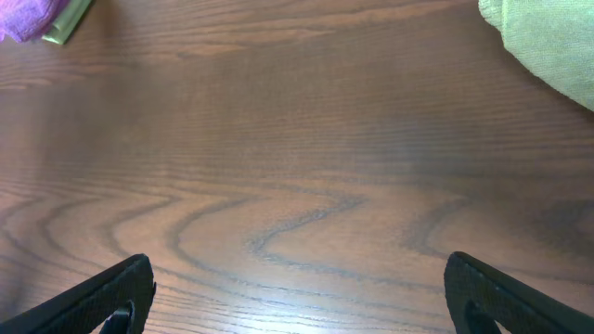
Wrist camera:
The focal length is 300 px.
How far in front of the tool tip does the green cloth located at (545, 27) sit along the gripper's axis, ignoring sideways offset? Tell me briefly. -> Approximately 0.181 metres.
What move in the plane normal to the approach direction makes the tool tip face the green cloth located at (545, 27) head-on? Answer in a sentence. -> Go 0.191 metres right and 0.073 metres up.
